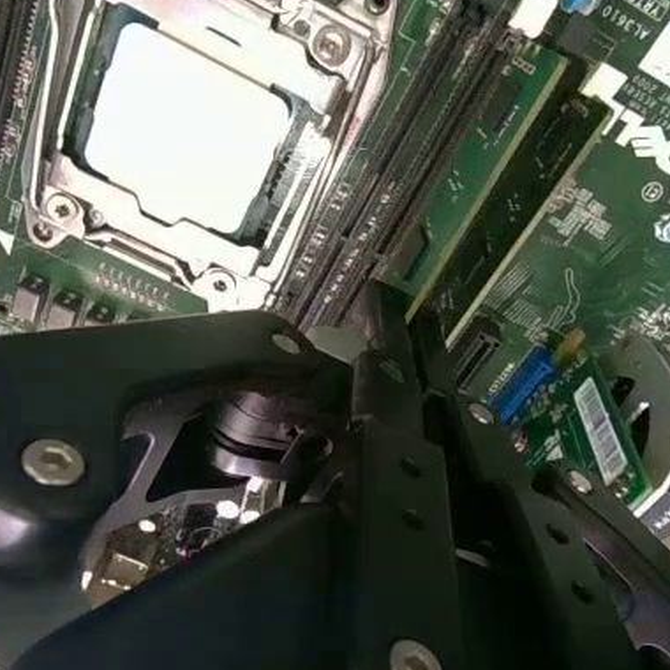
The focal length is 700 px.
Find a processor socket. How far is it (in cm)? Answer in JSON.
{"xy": [210, 94], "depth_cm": 16.5}
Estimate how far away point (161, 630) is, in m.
0.07
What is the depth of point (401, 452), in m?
0.10
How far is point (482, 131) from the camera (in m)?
0.17
